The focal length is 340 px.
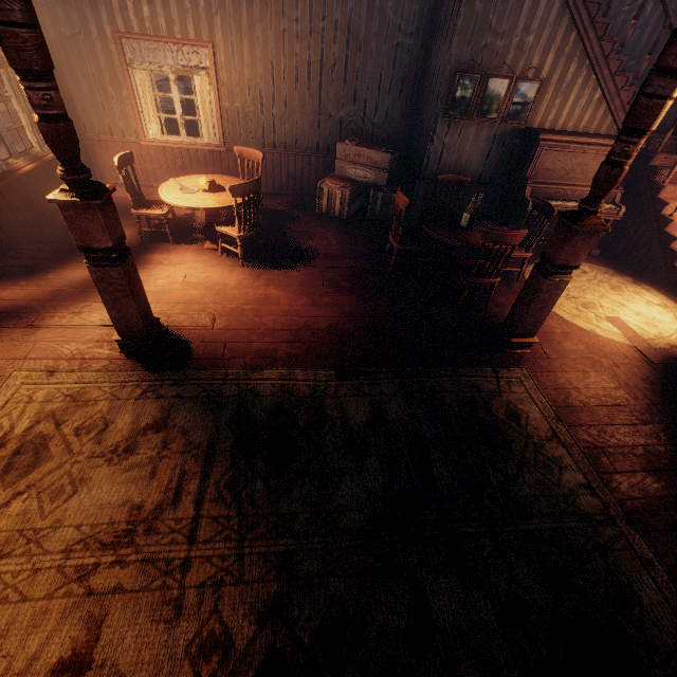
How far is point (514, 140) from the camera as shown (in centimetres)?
613

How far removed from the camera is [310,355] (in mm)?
3898

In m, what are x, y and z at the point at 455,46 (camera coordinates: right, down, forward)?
(1.78, -4.46, 5.16)

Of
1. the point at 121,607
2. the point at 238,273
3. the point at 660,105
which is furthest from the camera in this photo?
the point at 238,273

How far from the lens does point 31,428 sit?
290 cm

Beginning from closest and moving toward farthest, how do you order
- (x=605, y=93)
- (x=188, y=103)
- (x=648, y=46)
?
(x=605, y=93), (x=648, y=46), (x=188, y=103)

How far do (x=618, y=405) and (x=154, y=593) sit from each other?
465cm

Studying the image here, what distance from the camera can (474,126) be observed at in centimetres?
593

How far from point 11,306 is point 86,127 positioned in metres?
4.47

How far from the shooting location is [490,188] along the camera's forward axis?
665cm

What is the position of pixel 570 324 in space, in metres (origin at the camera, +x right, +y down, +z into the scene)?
(3.32, -0.20, 4.84)

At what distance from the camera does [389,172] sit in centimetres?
643

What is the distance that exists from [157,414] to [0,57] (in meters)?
5.84

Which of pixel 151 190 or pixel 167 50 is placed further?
pixel 151 190

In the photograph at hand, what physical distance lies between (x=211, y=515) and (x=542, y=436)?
10.1ft

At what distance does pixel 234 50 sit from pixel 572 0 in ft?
17.4

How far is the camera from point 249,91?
6.33 meters

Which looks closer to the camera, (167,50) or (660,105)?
(660,105)

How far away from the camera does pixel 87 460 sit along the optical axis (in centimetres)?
274

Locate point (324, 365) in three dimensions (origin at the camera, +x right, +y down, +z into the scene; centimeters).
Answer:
(-16, 30, 381)

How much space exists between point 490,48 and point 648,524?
21.3 ft

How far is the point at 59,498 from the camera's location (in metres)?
2.52

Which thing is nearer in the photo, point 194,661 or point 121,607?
point 194,661
